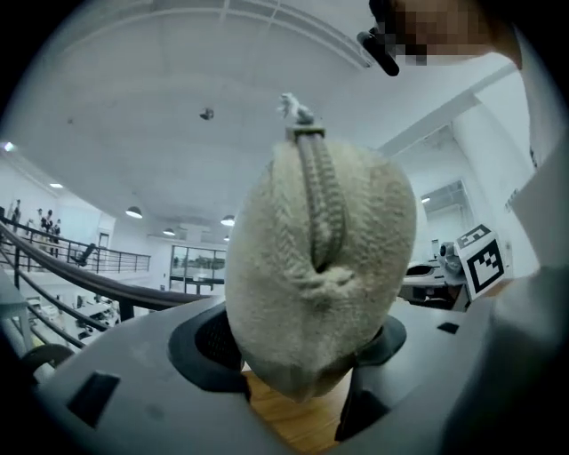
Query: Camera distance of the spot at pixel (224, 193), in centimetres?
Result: About 388.2 cm
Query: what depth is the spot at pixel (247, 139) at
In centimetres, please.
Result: About 235.5 cm
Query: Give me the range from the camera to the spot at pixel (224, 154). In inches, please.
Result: About 102.9 in
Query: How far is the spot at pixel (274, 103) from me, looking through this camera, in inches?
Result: About 67.1 in
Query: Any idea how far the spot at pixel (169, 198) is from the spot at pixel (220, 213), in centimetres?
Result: About 193.4 cm
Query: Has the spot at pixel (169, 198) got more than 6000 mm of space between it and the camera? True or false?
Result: False
